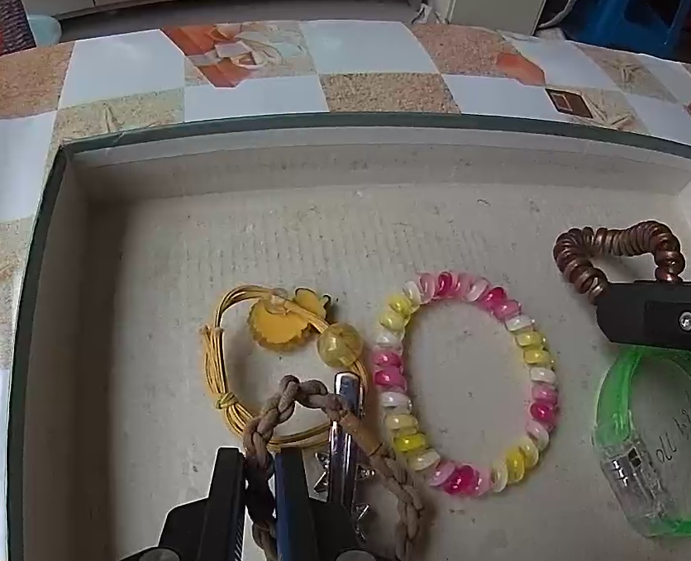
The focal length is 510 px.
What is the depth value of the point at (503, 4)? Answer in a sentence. From the lens, the point at (503, 4) is about 44.9 inches away.
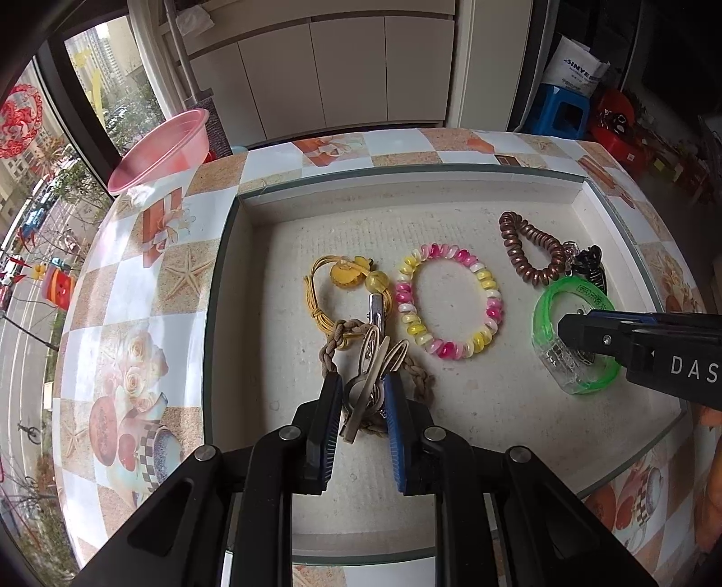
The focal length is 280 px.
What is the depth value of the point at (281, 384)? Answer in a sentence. From the lens, the point at (281, 384) is about 5.7 inches away.
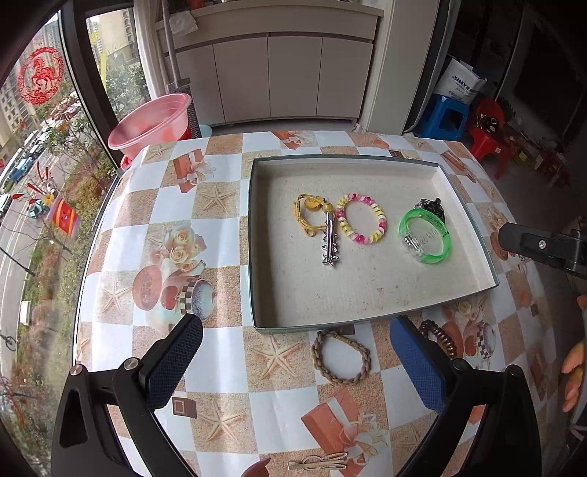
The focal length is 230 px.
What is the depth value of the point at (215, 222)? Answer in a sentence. From the lens, the point at (215, 222) is about 10.4 inches away.
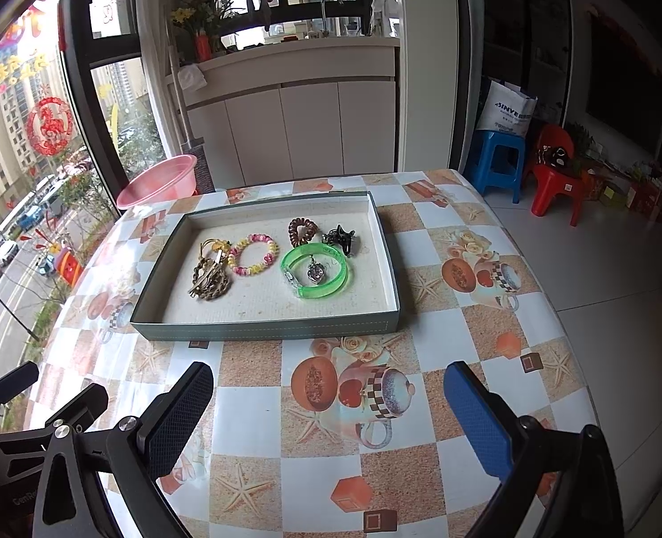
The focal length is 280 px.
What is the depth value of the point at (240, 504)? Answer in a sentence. From the lens, the point at (240, 504) is about 5.9 inches away.
